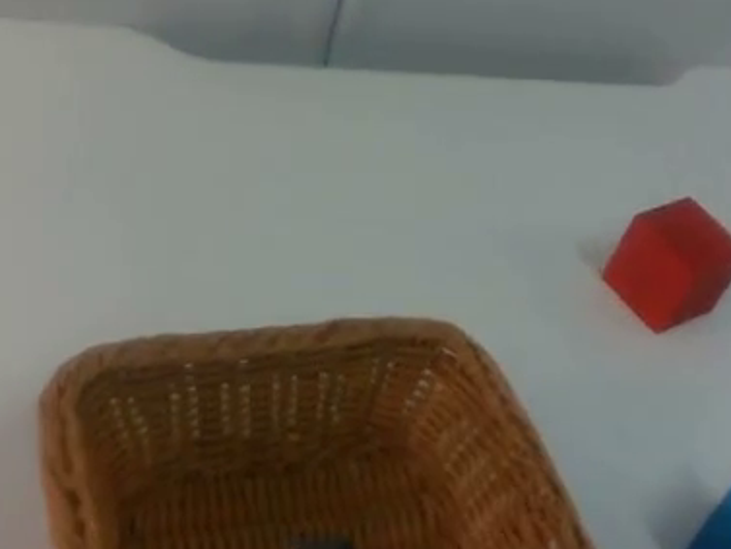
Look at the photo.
In the real world, how wide is the red cube?
Answer: about 6.7 centimeters
I want the one farther from the camera, the red cube or the basket.
Answer: the red cube
How far is the basket at (82, 439) located from the red cube at (677, 262)?
Answer: about 34.3 centimeters
